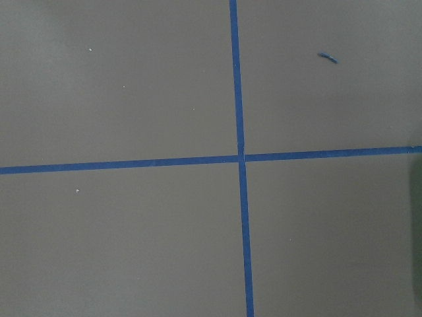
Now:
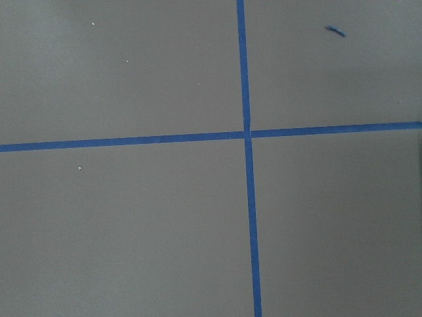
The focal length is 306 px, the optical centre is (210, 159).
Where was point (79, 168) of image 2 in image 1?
[77, 190]
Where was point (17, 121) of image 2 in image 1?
[17, 145]
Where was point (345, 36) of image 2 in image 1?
[337, 63]
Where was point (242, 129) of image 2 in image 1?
[236, 153]
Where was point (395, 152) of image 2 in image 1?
[385, 176]
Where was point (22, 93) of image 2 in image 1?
[21, 117]
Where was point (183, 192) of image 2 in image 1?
[178, 215]
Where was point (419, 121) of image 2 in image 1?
[409, 146]
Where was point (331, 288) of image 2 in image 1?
[323, 309]
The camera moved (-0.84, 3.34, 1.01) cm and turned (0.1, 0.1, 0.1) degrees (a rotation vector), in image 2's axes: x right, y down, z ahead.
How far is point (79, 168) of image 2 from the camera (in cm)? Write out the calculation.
Match in image 1: (77, 190)
Lens distortion: small
Corrected for the turn = (77, 190) rotated by (-0.1, -0.1, -0.1) degrees = (76, 191)
Shift in y = 191 - 168 = 23 px
Pixels from centre = 191 - 159 = 32 px
Depth = (focal length × move down - pixels from centre × move ahead) / shift = (306 × 3.34 - 32 × 1.01) / 23 = (1022.04 - 32.32) / 23 = 989.72 / 23 = 43.0 cm
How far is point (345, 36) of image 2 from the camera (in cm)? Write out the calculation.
Match in image 1: (337, 63)
Lens distortion: small
Corrected for the turn = (337, 63) rotated by (-0.1, -0.1, -0.1) degrees = (336, 63)
Shift in y = 63 - 36 = 27 px
Pixels from centre = 63 - 159 = -96 px
Depth = (focal length × move down - pixels from centre × move ahead) / shift = (306 × 3.34 - (-96) × 1.01) / 27 = (1022.04 - (-96.96)) / 27 = 1119 / 27 = 41.4 cm
